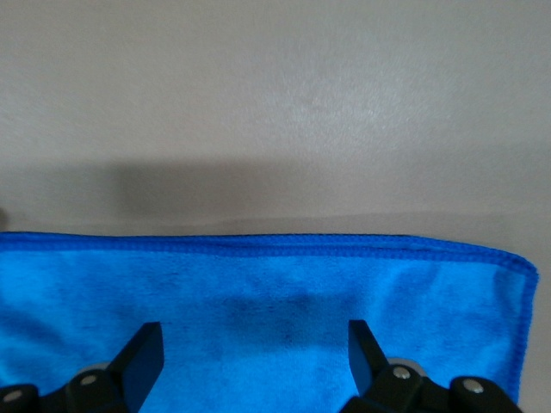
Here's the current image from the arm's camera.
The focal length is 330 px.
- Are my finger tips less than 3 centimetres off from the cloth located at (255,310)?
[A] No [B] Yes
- B
